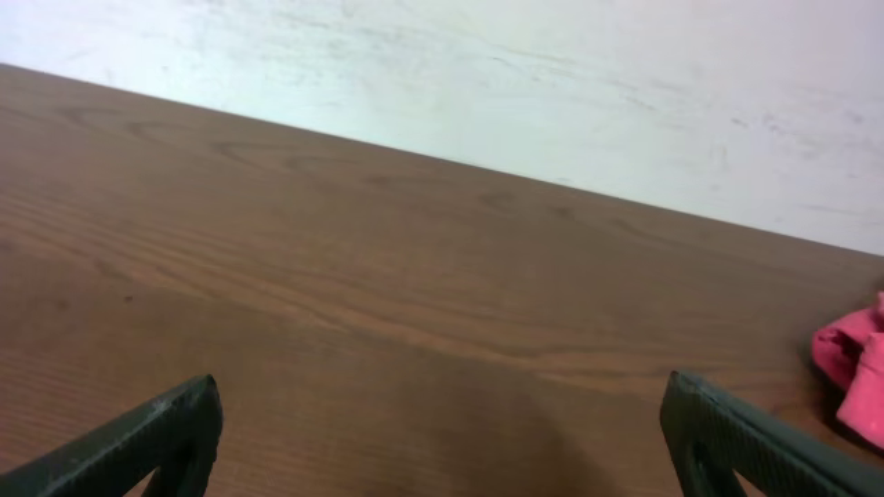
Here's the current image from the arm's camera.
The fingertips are 166mm off the table.
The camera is 247mm above the table.
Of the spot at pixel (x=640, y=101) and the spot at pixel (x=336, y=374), the spot at pixel (x=336, y=374) is lower.
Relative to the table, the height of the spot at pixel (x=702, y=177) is 53mm.
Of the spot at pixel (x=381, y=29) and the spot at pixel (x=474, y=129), the spot at pixel (x=381, y=29) is higher.
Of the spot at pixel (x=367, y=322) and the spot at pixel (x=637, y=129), the spot at pixel (x=637, y=129) is higher.
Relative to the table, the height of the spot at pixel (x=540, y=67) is 142mm.
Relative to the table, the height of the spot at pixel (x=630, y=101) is 125mm.
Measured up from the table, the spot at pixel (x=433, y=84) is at 96mm.
